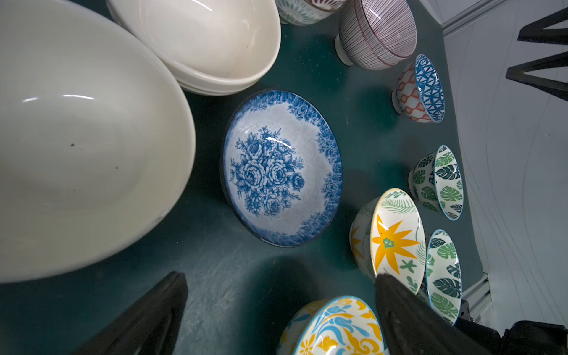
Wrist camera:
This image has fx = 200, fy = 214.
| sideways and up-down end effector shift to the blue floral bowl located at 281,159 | 0.0 centimeters to the left, 0.9 centimeters up. |
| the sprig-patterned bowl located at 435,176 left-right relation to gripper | Right. |
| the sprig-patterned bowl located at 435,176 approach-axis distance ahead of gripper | 21.7 centimeters. |
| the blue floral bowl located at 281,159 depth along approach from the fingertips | 12.3 centimeters. |
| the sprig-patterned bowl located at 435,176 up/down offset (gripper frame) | 5.9 centimeters down. |
